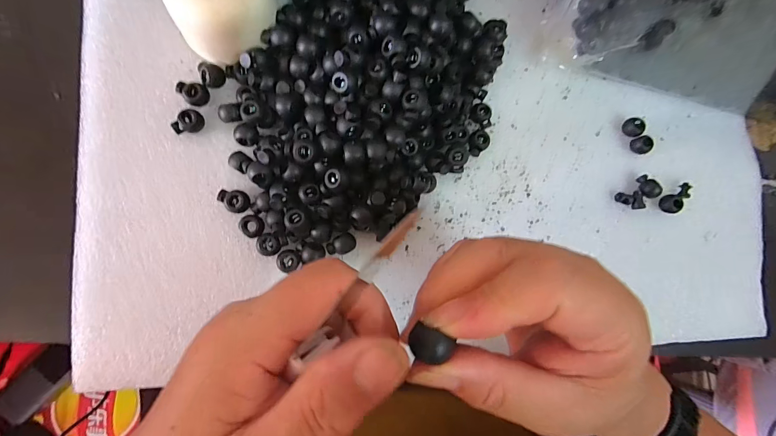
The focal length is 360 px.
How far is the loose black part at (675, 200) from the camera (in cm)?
28.7
